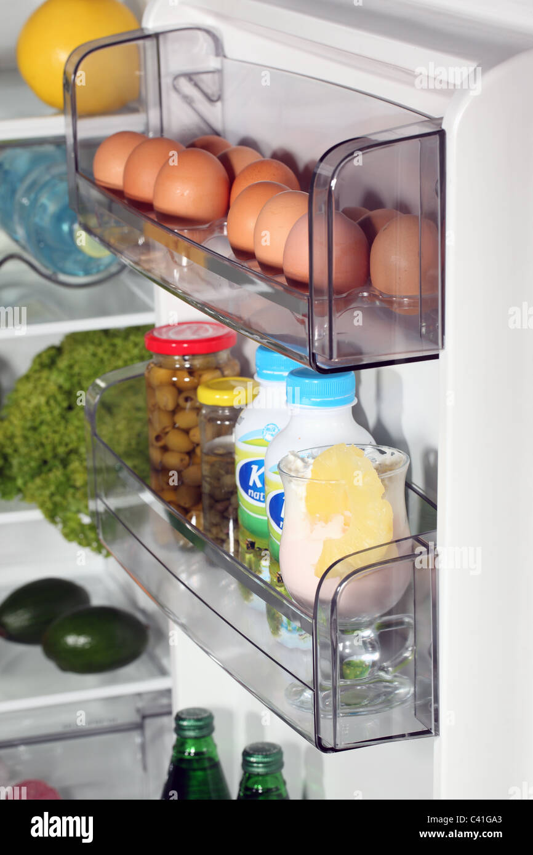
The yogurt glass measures 0.08 m across.
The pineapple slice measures 0.05 m across.
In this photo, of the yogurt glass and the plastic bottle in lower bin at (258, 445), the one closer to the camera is the yogurt glass.
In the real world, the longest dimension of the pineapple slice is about 0.07 m.
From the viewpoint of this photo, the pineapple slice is 0.88 m away.
